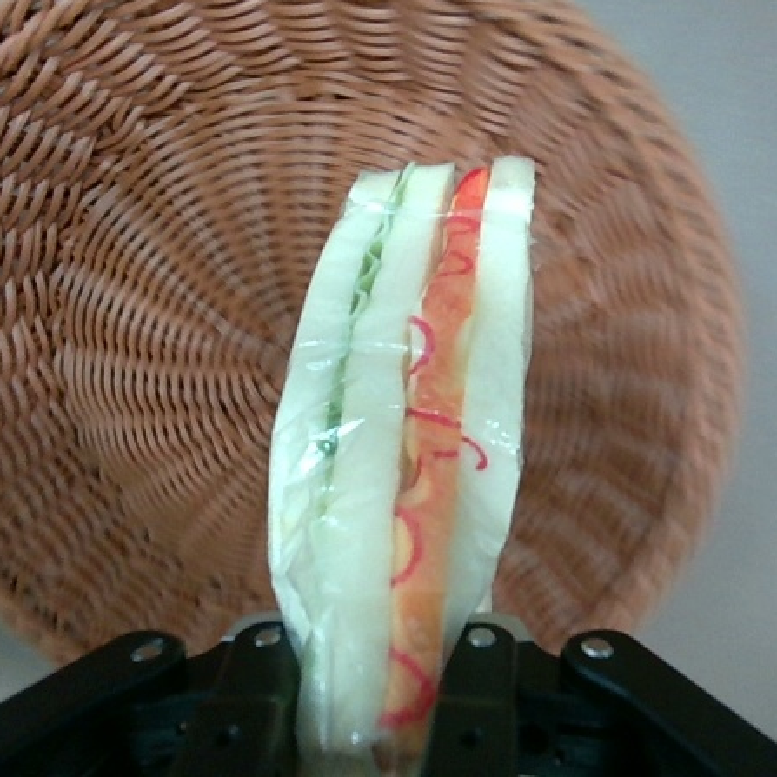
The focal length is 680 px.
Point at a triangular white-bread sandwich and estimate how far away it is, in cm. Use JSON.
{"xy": [395, 445], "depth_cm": 12.4}
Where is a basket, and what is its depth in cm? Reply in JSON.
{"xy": [120, 169], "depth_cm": 25.1}
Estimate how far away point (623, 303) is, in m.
0.243
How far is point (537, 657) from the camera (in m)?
0.118
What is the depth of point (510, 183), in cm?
15.7
